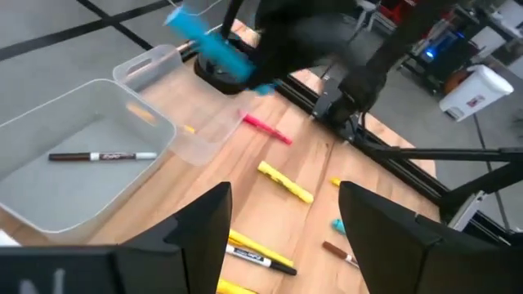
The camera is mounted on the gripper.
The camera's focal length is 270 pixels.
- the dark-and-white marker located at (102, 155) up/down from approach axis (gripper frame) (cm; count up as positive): -8.3
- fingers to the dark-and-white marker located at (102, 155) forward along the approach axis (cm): 25.9
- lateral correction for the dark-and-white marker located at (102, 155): left
